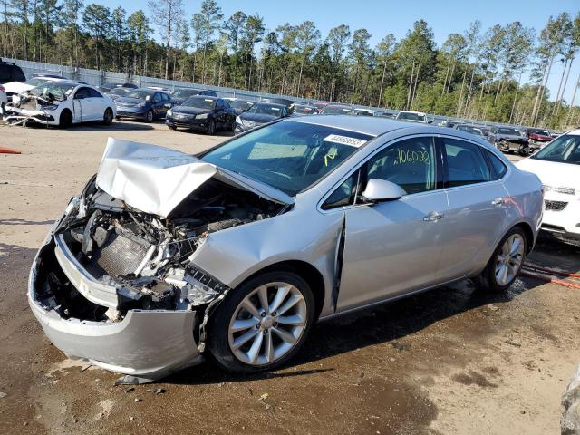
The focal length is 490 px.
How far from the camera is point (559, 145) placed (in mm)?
8109

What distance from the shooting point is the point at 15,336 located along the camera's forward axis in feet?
11.4

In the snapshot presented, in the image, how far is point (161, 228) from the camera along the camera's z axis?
10.4 ft

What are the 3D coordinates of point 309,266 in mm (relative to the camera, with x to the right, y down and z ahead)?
(131, 333, 3289)

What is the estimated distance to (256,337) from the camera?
10.5 ft

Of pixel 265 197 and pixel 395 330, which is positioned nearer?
pixel 265 197

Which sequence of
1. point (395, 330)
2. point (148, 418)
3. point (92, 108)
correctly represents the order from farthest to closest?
point (92, 108), point (395, 330), point (148, 418)

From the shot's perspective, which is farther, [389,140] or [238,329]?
[389,140]

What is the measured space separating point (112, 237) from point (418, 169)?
8.12 feet

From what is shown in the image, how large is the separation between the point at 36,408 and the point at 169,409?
736 mm

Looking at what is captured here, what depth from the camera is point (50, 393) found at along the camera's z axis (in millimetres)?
2910

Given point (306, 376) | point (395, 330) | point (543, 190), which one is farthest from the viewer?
point (543, 190)

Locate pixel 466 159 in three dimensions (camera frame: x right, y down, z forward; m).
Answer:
(1.66, -0.54, 4.59)

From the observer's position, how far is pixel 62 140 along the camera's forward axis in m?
13.5

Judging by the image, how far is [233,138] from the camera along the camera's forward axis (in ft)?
15.6

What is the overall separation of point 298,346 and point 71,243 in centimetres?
178

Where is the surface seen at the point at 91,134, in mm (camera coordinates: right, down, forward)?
(-6349, -2647, 15570)

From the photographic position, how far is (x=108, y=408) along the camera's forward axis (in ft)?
9.24

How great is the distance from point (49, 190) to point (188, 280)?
578cm

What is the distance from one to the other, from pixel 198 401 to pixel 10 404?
106 centimetres

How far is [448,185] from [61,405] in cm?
336

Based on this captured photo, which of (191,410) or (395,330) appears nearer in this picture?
(191,410)

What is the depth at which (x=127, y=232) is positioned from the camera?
3338mm
